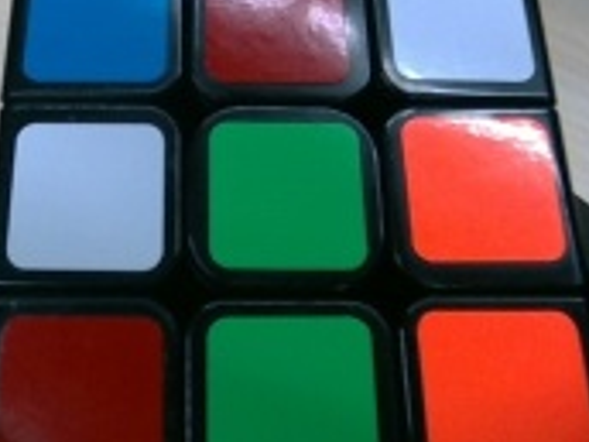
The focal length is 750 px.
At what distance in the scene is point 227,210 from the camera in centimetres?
6.5

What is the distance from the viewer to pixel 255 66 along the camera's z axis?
2.71 inches

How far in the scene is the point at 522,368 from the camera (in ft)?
0.216

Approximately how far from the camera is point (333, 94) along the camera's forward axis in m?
0.069

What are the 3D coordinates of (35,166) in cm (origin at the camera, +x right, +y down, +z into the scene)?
(-2.3, -0.5, 6.4)

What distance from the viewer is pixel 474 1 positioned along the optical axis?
0.243 feet

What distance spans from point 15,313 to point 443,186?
39 millimetres

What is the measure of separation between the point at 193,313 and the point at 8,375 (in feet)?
0.053

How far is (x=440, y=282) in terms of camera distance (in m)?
0.066

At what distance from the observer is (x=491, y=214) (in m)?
0.069

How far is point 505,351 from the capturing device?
6.6 cm

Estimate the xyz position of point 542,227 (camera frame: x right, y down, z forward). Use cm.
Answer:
(2.1, 0.0, 6.9)

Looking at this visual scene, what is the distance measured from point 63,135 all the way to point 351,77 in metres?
0.027

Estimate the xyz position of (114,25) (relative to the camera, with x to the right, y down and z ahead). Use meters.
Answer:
(-0.017, -0.018, 0.068)

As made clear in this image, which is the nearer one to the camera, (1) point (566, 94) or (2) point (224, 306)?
(2) point (224, 306)

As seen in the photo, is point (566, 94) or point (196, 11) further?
point (566, 94)

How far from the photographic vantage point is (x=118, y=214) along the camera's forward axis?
6.4 cm
